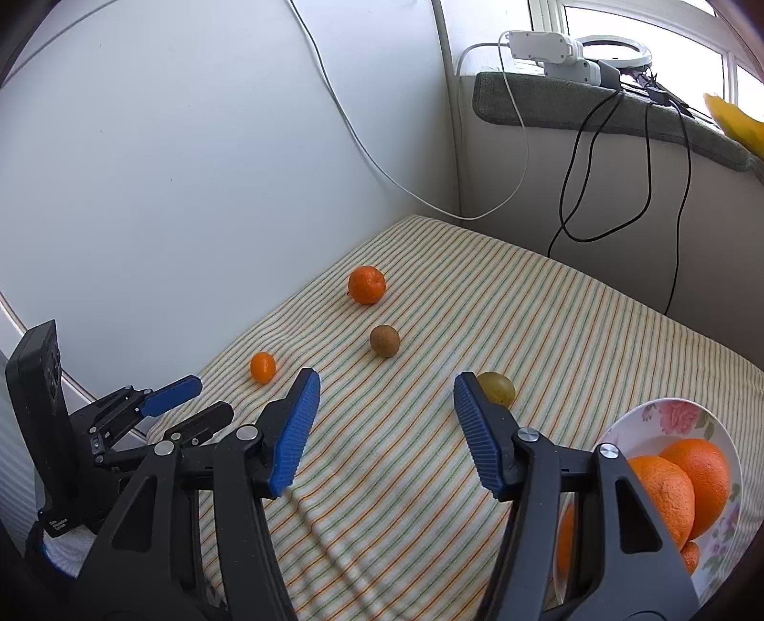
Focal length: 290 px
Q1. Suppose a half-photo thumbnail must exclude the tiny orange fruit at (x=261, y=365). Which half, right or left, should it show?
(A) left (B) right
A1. (B)

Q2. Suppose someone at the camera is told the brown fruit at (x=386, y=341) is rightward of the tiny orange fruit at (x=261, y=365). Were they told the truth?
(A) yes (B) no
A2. (A)

